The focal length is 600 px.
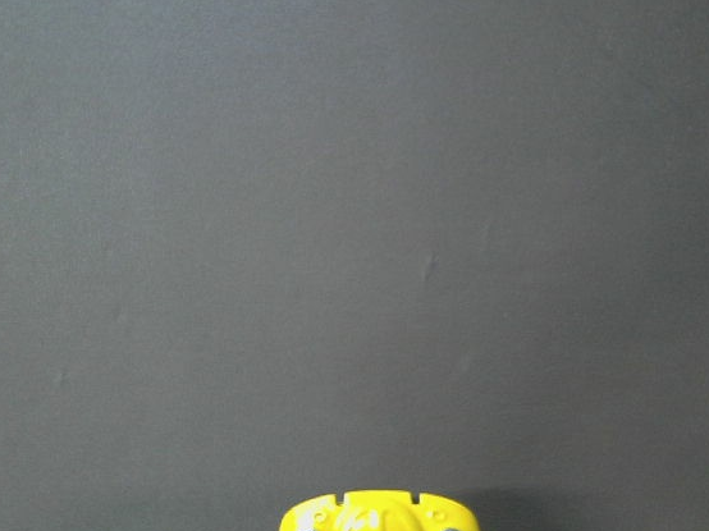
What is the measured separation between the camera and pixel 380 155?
189 mm

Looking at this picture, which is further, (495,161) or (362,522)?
(495,161)

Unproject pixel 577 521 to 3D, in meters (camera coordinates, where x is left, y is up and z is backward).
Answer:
(-0.066, -0.076, -0.179)

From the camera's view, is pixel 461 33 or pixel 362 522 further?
pixel 461 33

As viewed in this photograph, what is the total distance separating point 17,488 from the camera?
0.636 feet

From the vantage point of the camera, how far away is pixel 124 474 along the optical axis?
7.52 inches

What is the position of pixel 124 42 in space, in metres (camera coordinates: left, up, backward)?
(0.077, 0.075, -0.198)

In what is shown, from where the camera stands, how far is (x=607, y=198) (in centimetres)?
18.2

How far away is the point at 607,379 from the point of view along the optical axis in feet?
0.590

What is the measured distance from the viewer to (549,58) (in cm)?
18.5

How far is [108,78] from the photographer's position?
7.78 inches

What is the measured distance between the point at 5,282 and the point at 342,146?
122mm

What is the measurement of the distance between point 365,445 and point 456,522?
0.182 feet

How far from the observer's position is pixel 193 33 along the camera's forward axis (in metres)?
0.196

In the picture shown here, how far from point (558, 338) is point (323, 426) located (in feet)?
0.252

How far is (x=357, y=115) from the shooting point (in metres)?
0.190

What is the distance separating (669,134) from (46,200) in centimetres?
20.0

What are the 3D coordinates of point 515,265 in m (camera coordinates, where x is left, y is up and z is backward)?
(-0.049, 0.000, -0.184)

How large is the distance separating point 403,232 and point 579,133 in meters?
0.061

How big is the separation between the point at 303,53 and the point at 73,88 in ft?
0.260
